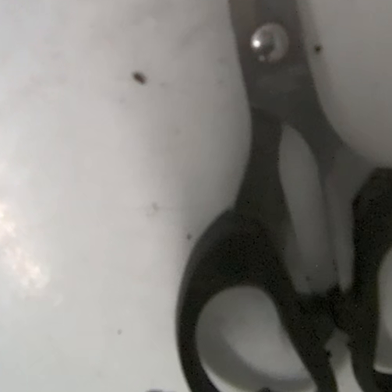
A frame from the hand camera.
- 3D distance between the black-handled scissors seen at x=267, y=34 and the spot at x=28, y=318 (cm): 6.7
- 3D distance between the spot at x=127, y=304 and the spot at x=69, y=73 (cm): 4.4
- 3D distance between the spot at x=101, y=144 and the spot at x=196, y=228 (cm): 2.2
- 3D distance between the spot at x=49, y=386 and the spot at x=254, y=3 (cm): 8.2
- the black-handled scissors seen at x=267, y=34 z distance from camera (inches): 3.1
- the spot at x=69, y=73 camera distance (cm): 8.2
